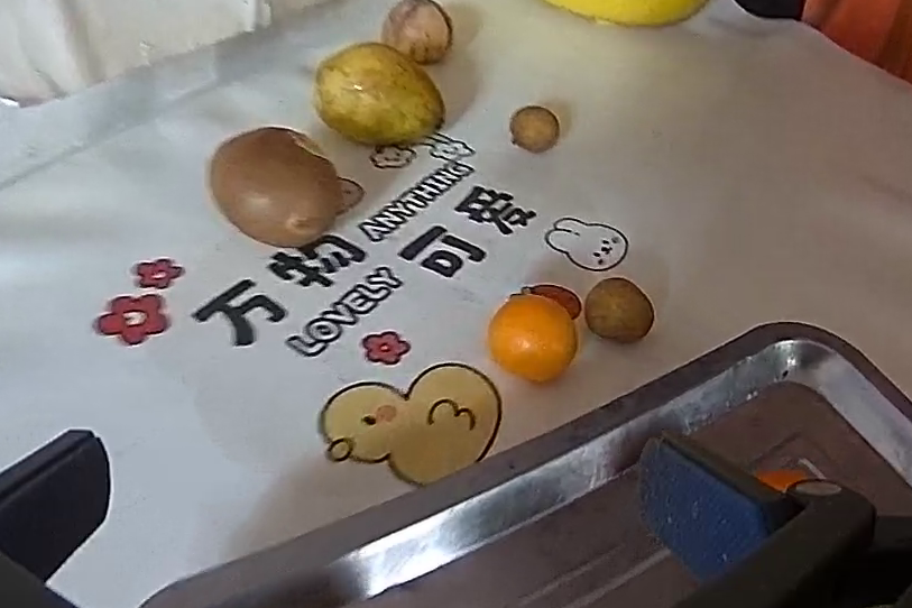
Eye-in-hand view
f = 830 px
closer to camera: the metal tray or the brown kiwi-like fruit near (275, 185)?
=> metal tray
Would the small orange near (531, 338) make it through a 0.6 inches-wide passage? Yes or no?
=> no
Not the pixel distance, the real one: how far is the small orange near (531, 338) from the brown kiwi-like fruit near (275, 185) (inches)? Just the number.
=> 5.0
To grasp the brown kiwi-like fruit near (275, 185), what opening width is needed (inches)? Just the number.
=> 2.4
